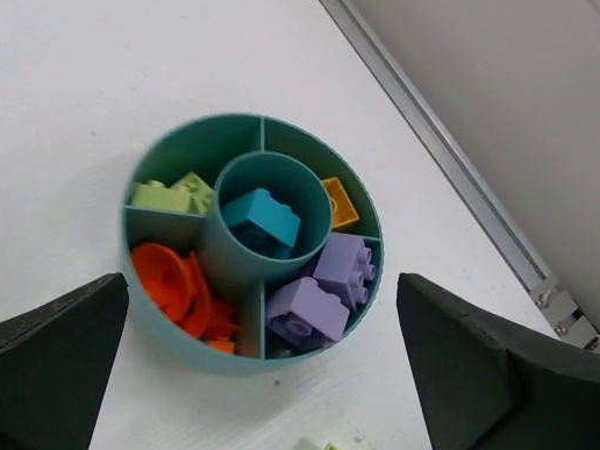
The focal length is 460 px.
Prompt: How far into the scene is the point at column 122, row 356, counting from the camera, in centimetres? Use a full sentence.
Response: The distance from the camera to the point at column 122, row 356 is 28.2 centimetres.

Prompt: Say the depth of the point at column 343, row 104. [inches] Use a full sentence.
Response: The distance between the lens and the point at column 343, row 104 is 17.6 inches.

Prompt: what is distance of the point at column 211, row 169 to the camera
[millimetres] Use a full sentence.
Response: From where the picture was taken, the point at column 211, row 169 is about 311 millimetres away.

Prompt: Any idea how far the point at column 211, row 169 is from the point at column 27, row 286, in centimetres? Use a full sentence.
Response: From the point at column 211, row 169 to the point at column 27, row 286 it is 14.0 centimetres.

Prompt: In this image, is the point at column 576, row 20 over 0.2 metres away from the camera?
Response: yes

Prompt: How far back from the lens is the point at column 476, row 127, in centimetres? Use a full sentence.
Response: Along the camera's viewing axis, the point at column 476, row 127 is 49.7 centimetres out.

